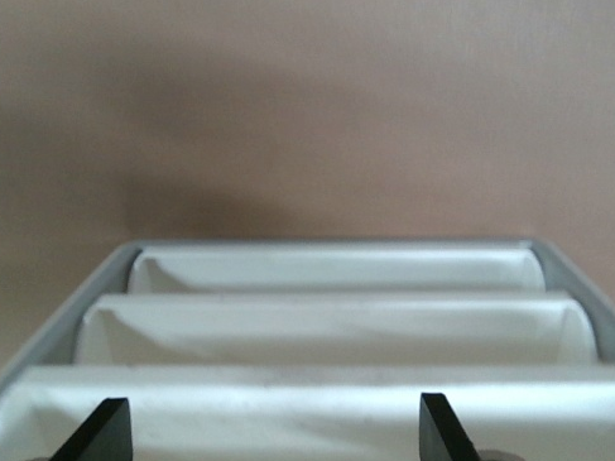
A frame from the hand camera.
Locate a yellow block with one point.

Not in this picture.

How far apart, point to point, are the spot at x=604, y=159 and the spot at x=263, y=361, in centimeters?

~24.0 cm.

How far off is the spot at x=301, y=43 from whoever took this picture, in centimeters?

~27.8 cm.

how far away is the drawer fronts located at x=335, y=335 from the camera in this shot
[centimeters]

~25.2 cm.

